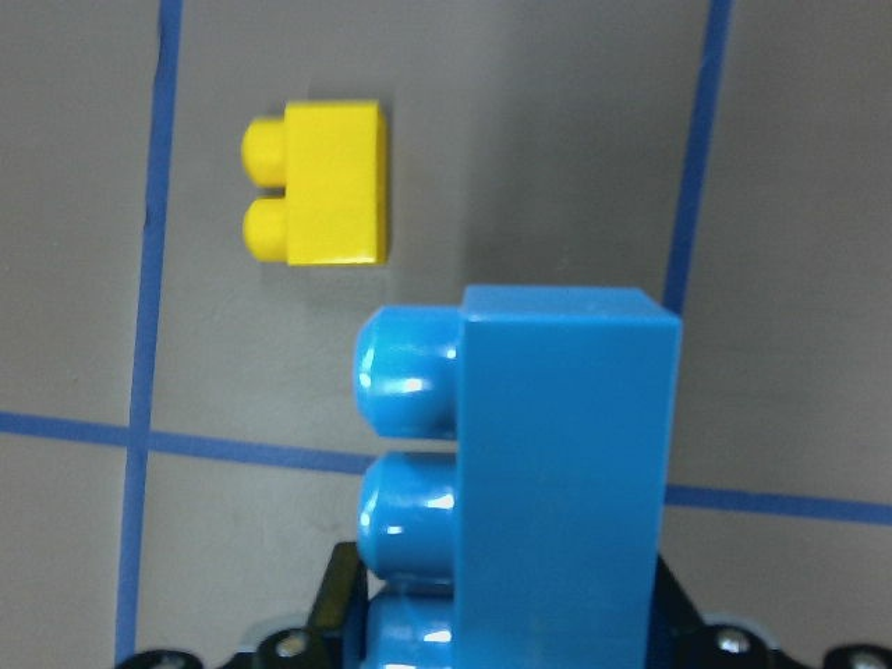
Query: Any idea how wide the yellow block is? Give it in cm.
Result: Probably around 6.0 cm.
